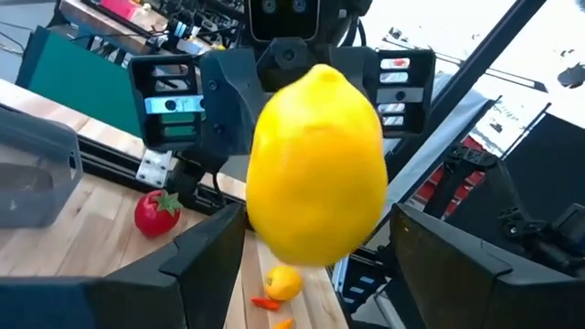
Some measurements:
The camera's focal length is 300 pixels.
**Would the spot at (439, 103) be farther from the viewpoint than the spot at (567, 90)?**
no

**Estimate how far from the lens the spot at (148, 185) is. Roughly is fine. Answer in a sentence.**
The camera's distance to the spot at (148, 185) comes out to 53 cm.

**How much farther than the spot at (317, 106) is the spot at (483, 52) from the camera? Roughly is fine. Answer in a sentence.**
The depth gap between the spot at (317, 106) and the farther spot at (483, 52) is 44 cm.

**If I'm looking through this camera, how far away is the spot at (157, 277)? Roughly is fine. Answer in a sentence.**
In this image, the depth of the spot at (157, 277) is roughly 6 cm.

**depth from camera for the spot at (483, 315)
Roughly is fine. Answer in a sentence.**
The spot at (483, 315) appears at a camera distance of 6 cm.

